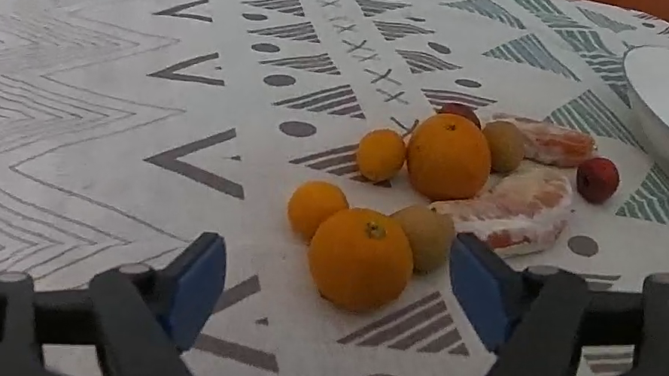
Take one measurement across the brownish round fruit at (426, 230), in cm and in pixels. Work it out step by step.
Actual size ≈ 2.7 cm
Edges: (415, 205), (442, 264)
Size in pixels = √((442 - 415)² + (264 - 205)²) = 65 px
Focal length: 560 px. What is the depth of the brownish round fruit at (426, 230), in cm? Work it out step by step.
Distance = focal length · actual size / size in pixels = 560 · 2.7 / 65 = 23.3 cm
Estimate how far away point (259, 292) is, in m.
0.197
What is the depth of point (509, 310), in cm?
9.9
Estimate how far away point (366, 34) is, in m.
0.388
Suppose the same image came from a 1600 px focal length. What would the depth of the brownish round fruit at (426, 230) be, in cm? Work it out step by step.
Distance = focal length · actual size / size in pixels = 1600 · 2.7 / 65 = 66.5 cm
